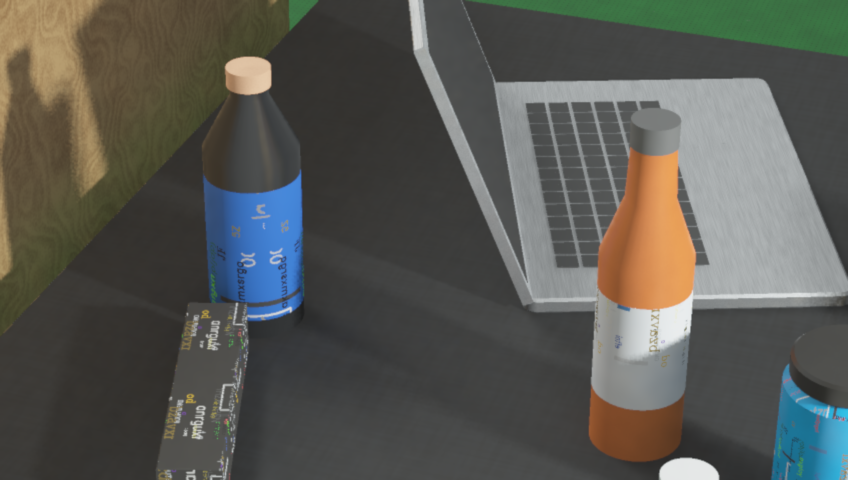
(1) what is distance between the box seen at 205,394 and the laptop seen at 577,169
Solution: Roughly 44 centimetres.
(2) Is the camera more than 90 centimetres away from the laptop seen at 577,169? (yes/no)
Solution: Yes.
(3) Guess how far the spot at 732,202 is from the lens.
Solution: Roughly 165 centimetres.
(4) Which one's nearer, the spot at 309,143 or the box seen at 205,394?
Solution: The box seen at 205,394.
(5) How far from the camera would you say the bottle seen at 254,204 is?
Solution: Roughly 145 centimetres.
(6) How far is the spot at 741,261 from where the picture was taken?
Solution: Roughly 158 centimetres.
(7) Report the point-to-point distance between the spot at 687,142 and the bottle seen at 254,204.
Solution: Roughly 44 centimetres.
